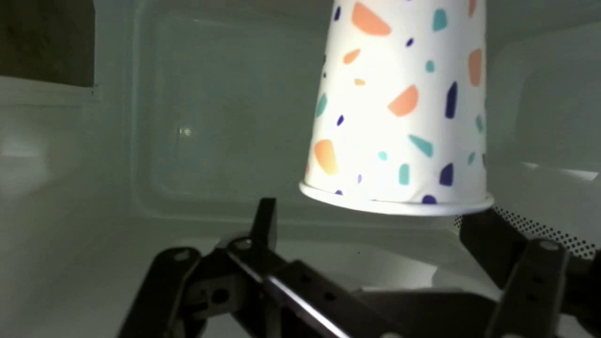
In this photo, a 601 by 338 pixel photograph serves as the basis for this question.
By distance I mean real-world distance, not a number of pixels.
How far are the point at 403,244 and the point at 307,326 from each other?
0.24m

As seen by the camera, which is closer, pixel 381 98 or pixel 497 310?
pixel 497 310

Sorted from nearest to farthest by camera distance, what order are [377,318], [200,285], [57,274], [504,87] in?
[377,318] < [200,285] < [57,274] < [504,87]

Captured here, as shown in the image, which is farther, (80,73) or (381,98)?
(80,73)

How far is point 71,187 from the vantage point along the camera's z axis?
0.19 metres

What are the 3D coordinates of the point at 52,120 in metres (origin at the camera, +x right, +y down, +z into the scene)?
(-0.119, -0.024, 0.164)

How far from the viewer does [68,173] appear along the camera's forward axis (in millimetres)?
183

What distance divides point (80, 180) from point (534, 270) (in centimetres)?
21.8

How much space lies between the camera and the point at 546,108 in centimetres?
27.2

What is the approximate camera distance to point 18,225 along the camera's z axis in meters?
0.14

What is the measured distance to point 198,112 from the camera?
0.32m

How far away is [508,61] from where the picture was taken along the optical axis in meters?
0.30

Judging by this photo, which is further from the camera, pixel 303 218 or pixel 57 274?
pixel 303 218

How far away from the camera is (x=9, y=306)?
0.14 meters

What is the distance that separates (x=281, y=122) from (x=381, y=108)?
223 millimetres

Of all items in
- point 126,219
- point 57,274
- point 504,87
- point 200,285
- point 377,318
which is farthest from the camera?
point 504,87

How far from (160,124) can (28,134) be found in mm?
166

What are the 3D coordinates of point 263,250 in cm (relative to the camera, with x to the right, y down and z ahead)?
(-1.3, 2.6, 11.0)

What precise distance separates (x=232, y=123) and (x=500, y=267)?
255 mm

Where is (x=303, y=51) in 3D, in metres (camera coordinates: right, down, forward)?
(0.000, -0.113, 0.328)

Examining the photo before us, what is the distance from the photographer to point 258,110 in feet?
1.08

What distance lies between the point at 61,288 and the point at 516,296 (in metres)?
0.20

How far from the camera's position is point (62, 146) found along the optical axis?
17.4 centimetres
